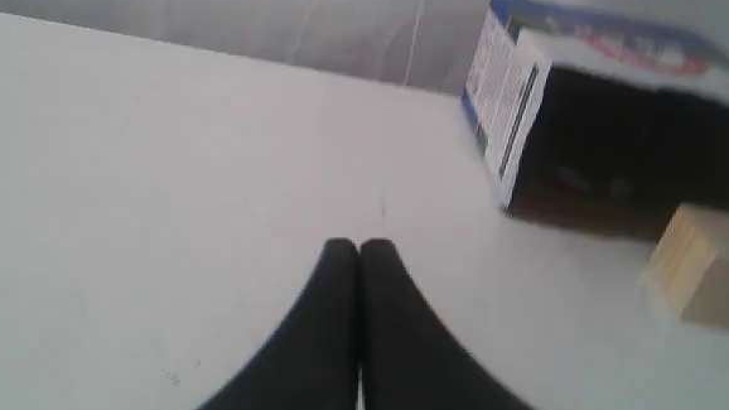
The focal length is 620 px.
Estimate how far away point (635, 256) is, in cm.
51.4
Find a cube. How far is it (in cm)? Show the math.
Pixel: (705, 266)
Edges: (697, 322), (713, 211)
Apparent span = √((713 − 697)² + (322 − 211)²) = 112 px
Real span ≈ 8.2 cm
Distance = focal length × real span / apparent span = 620 × 8.2 / 112 = 45.4 cm
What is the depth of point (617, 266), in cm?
49.4
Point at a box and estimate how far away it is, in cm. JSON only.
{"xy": [603, 115], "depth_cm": 48.9}
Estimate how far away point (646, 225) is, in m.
0.537
